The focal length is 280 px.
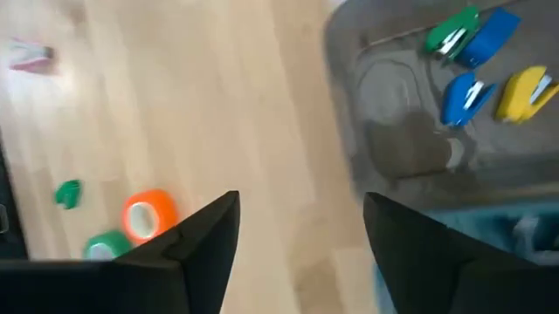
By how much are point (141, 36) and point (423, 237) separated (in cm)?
36.6

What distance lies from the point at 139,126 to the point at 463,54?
33.8 cm

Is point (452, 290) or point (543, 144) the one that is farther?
point (543, 144)

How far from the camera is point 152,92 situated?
0.334 metres

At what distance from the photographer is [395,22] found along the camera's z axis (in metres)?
0.233

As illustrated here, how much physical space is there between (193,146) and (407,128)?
22.1 cm

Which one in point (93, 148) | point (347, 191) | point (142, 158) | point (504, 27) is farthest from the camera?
point (93, 148)

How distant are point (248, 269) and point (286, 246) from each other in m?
0.054

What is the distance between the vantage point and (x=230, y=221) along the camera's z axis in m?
0.089

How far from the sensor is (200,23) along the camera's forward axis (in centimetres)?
30.6

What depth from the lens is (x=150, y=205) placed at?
0.317 meters

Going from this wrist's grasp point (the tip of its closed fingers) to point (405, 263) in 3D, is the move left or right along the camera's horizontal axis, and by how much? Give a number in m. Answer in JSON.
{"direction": "right", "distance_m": 0.025}

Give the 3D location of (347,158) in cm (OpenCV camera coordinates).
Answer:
(6.5, 0.2, 26.5)

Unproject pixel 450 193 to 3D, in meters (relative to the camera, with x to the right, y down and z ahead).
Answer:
(0.144, 0.031, 0.236)

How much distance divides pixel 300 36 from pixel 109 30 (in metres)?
0.247

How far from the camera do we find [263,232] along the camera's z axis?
30.0cm

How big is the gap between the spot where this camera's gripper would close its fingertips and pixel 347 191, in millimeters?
168

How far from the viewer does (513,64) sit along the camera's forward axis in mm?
215

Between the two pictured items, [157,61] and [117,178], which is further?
[117,178]

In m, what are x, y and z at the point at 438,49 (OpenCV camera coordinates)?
(0.125, -0.083, 0.220)

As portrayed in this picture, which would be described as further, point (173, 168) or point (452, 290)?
point (173, 168)

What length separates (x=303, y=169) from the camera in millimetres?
280

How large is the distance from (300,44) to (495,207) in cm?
21.6

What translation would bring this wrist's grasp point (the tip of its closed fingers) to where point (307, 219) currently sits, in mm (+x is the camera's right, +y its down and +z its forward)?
(18, 45, 174)

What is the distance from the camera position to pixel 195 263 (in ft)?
0.207

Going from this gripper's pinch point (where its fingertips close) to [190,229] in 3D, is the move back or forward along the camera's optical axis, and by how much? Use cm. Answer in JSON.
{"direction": "back", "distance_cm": 3.7}

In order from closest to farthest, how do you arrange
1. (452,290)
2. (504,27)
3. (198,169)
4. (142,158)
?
(452,290)
(504,27)
(198,169)
(142,158)
